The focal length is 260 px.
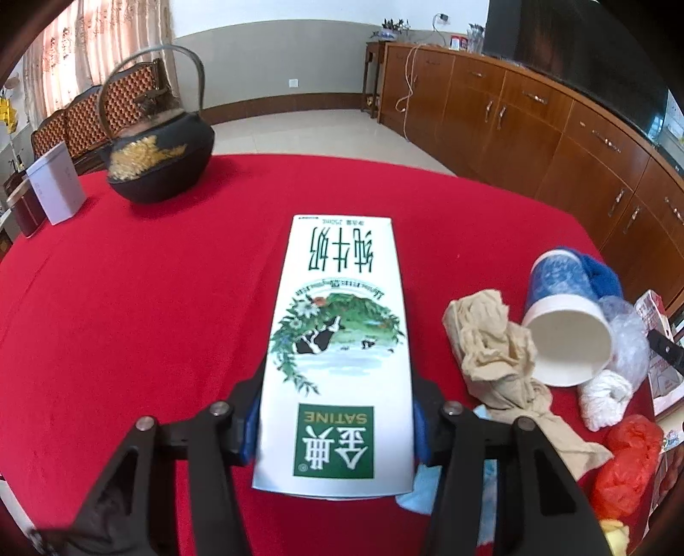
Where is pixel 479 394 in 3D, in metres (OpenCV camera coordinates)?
(0.074, 0.052, 0.110)

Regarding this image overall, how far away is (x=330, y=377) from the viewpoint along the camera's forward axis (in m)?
0.088

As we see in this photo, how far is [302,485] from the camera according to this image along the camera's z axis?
0.214 feet

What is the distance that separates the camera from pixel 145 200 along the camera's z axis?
234 millimetres

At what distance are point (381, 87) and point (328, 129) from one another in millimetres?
603

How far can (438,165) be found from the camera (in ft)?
4.525

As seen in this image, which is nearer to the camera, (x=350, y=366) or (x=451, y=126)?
(x=350, y=366)

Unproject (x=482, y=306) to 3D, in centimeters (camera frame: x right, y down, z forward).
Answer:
(7.4, 0.8, 11.3)

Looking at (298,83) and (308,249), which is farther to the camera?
(298,83)

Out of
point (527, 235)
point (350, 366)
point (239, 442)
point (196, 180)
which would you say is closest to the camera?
point (239, 442)

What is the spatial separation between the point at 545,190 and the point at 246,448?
4.177 ft

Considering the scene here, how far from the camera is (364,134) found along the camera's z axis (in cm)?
167.6

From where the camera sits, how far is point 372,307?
0.104 m

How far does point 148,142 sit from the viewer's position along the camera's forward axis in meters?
0.187

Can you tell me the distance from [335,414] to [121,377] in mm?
150

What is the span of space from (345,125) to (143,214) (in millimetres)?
2022

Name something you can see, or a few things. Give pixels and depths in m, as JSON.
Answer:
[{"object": "red table", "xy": [128, 300], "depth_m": 0.163}, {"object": "milk carton", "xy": [338, 325], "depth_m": 0.100}]

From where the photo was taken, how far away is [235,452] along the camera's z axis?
0.205ft
